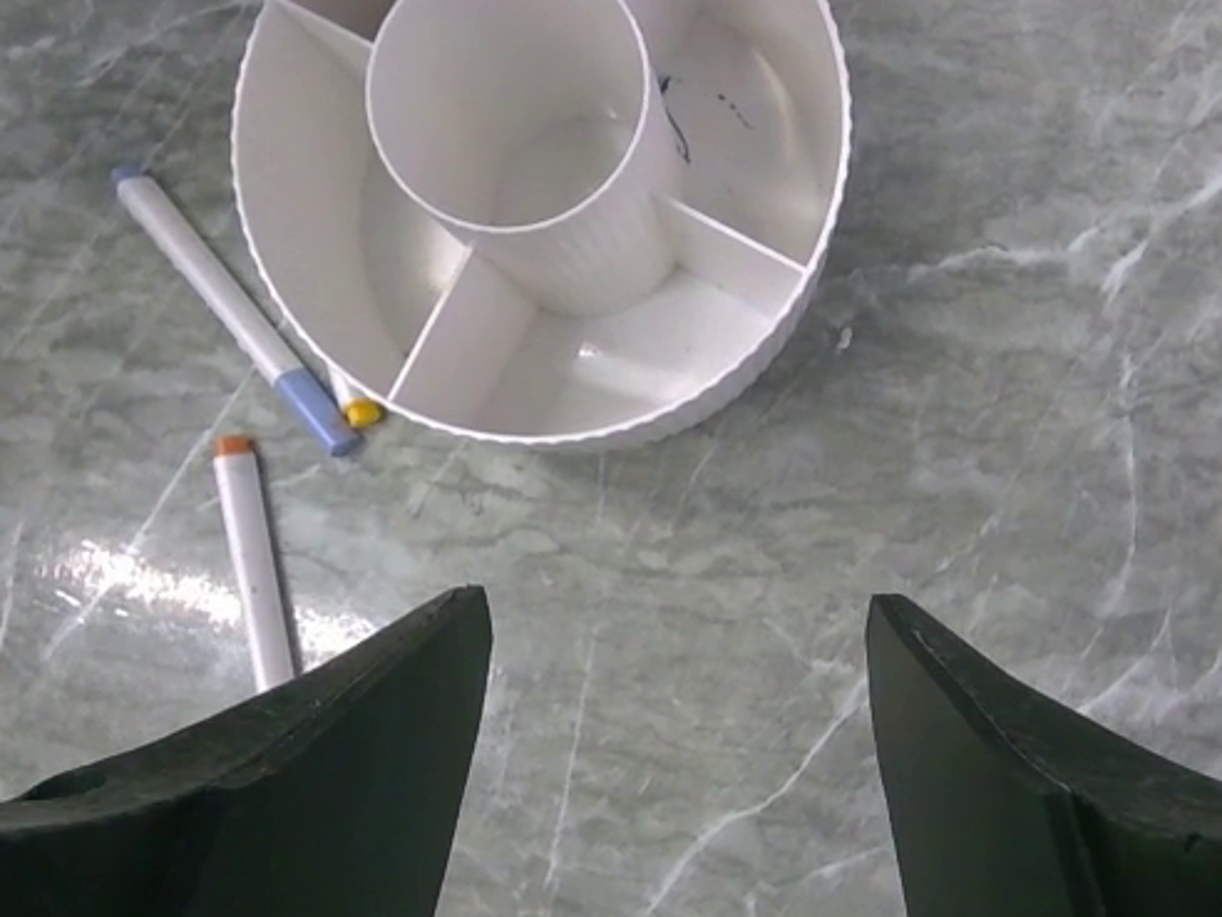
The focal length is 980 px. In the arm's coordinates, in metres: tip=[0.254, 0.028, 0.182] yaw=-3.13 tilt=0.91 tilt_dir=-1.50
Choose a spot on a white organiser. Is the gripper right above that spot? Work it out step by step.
White organiser: at (443, 324)
Where the gripper would land: (737, 562)
Offset right in the picture ≈ -0.067 m
Offset up in the picture ≈ 0.062 m
Picture right, in the arm's axes = (cos(yaw), sin(yaw)) = (cos(-3.13), sin(-3.13)) = (-1.000, -0.012)
Picture up, in the arm's axes = (-sin(yaw), cos(yaw)) = (0.012, -1.000)
Move = offset right × picture right + offset up × picture up = -0.067 × (-1.000, -0.012) + 0.062 × (0.012, -1.000) = (0.068, -0.061) m
New position = tip + move = (0.254, 0.028) + (0.068, -0.061) = (0.322, -0.033) m
Length of the move = √(0.068² + (-0.061)²) = 0.091 m
Lined up (within 0.02 m)? 0.091 ≥ 0.02, so no
